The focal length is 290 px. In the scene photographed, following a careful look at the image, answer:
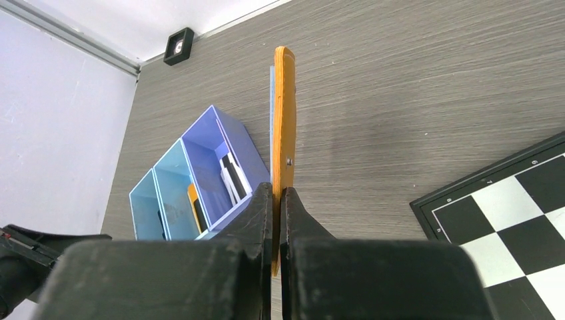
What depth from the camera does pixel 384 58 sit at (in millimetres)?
362

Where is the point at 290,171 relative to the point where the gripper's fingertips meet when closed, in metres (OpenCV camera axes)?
(0.006, -0.012, -0.013)

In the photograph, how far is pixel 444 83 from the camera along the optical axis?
0.312 metres

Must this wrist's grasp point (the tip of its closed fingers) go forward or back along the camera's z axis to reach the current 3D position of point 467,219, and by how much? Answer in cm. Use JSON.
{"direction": "forward", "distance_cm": 10.1}

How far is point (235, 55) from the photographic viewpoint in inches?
21.22

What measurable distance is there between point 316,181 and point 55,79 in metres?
0.663

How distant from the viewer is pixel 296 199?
0.410 feet

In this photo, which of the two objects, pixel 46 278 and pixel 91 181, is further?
pixel 91 181

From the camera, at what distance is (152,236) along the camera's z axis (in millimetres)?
456

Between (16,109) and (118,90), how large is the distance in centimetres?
22.0

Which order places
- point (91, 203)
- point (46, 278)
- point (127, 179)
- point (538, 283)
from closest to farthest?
point (538, 283) → point (46, 278) → point (127, 179) → point (91, 203)

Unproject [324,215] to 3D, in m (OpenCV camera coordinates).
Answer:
(0.049, 0.067, 0.351)

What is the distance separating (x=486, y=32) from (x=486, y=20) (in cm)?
1.5

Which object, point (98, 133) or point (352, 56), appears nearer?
point (352, 56)

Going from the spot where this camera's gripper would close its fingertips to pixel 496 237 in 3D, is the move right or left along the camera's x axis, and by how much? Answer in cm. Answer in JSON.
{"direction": "right", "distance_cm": 17.9}

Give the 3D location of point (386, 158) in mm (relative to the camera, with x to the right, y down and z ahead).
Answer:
(116, -3, 327)

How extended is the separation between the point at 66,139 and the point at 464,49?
0.789 m

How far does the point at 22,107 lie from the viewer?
1.972 ft

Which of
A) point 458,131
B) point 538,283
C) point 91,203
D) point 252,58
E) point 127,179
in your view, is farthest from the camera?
point 91,203

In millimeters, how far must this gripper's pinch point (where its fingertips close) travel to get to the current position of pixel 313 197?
223

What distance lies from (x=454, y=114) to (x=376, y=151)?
8.9 centimetres

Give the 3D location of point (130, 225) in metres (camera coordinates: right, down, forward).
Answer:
(-0.312, 0.132, 0.583)

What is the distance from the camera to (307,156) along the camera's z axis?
38.8 centimetres

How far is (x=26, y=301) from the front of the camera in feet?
1.950

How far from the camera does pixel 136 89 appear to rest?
0.736m

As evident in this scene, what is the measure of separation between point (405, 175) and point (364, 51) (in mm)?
178
